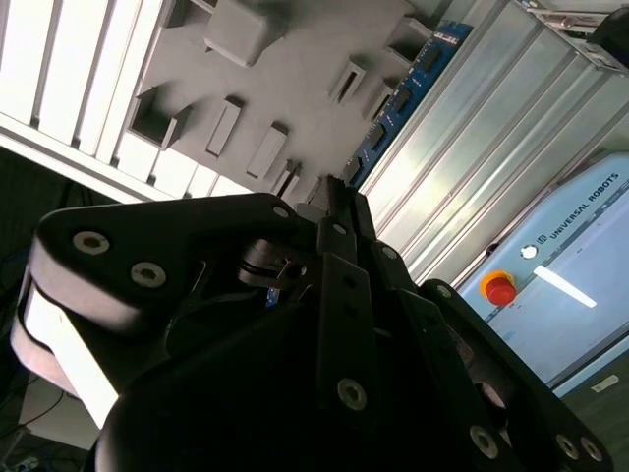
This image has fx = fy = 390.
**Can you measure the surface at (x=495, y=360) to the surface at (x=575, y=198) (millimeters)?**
Roughly 335 millimeters

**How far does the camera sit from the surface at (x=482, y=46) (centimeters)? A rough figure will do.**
Roughly 33 centimeters

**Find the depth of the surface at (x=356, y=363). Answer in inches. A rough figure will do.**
Roughly 3 inches

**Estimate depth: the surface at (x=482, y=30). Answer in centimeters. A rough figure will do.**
Roughly 32 centimeters

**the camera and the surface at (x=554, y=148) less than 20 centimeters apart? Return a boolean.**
False

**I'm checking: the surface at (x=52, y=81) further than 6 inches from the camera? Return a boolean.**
True

